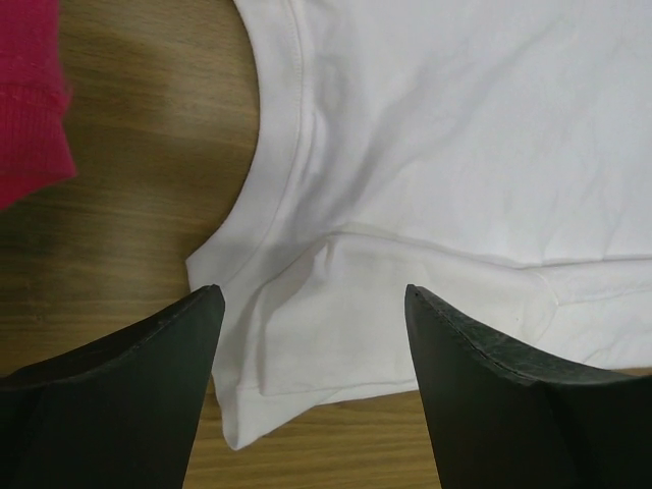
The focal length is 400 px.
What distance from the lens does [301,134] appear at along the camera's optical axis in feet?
0.680

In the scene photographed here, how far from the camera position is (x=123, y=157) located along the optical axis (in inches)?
7.47

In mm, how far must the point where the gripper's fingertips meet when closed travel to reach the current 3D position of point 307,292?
70

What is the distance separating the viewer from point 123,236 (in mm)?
199

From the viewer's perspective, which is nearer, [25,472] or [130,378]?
[25,472]

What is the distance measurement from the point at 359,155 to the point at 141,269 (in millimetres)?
130

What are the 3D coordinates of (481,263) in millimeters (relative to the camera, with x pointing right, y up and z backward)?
(97, -8, -252)

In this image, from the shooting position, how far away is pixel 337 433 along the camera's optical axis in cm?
26.7

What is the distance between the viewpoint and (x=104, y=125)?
0.604ft

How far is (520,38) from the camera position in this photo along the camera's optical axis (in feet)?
0.751

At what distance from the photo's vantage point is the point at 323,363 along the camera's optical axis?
0.750ft

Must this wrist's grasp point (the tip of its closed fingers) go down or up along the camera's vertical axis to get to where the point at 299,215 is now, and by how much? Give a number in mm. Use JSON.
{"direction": "up", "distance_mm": 35}

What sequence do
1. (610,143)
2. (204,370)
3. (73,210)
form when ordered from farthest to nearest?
1. (610,143)
2. (73,210)
3. (204,370)

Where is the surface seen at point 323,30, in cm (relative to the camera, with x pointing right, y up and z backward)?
(-0.3, 11.0, -19.9)

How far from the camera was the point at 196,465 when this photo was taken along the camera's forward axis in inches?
9.58

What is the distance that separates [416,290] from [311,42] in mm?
140

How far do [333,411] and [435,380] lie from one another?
174 millimetres

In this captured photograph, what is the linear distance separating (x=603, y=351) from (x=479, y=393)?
11.92 inches

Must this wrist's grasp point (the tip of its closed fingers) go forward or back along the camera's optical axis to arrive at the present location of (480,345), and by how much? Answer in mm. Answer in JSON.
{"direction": "back", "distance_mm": 62}

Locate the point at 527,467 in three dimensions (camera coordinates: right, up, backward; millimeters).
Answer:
(32, -35, -63)

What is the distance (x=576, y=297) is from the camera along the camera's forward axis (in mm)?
285

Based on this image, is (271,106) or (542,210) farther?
(542,210)

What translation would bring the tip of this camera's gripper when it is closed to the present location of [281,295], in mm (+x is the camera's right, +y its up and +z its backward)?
(-20, -9, -67)

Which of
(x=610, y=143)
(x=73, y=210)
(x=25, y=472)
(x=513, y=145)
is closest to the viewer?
(x=25, y=472)

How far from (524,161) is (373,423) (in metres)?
0.199

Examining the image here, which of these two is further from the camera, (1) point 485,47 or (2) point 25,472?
(1) point 485,47

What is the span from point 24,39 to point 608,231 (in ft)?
1.088
